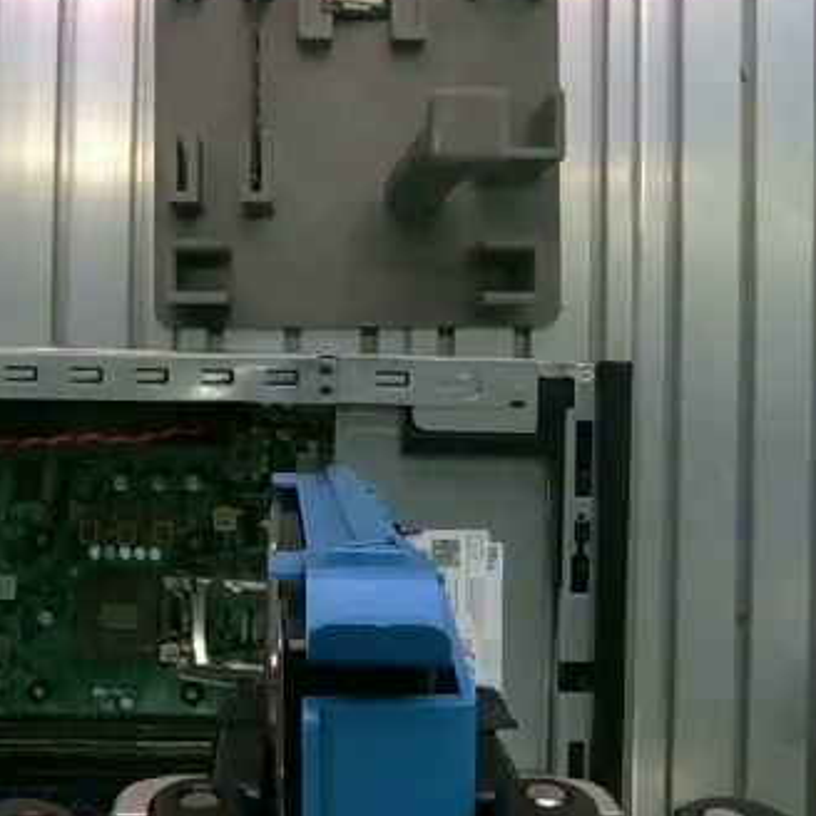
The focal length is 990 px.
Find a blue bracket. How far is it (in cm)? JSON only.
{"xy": [386, 757], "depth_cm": 11.6}
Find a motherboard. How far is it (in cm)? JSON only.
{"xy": [33, 603], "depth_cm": 48.7}
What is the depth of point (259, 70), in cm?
50.4
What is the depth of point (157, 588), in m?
0.49
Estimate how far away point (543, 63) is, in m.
0.51
